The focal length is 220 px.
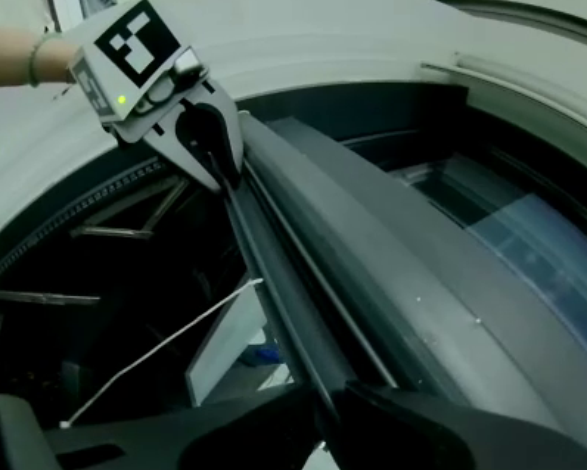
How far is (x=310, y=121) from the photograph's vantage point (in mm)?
460

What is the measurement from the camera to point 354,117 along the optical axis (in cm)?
48.9

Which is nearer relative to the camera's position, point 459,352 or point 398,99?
point 459,352

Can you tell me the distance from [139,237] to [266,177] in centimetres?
37.5

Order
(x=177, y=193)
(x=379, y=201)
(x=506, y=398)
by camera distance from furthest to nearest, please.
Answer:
1. (x=177, y=193)
2. (x=379, y=201)
3. (x=506, y=398)

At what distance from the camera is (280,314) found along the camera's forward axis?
0.13 meters

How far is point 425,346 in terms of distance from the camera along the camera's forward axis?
0.08 meters

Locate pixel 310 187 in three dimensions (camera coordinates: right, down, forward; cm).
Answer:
(1.2, -3.4, 16.1)

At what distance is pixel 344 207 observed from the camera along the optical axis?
0.474ft

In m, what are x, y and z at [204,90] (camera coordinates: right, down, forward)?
(-0.090, -0.143, 0.204)

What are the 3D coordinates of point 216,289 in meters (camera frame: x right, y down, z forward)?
(-0.214, 0.144, 0.591)

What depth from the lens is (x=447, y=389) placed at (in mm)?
70

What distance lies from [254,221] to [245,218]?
0.39 inches

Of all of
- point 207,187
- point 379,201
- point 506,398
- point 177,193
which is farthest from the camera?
point 177,193

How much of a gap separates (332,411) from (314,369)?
2.5 centimetres

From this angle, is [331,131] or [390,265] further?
[331,131]

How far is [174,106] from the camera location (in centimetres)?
19.2

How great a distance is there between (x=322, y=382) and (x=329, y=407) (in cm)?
1.4

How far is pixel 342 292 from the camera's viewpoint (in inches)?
4.55

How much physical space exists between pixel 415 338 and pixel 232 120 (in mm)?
253

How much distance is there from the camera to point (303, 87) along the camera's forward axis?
0.42 meters

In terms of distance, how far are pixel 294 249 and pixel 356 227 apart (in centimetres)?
4.3

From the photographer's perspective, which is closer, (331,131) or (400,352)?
(400,352)
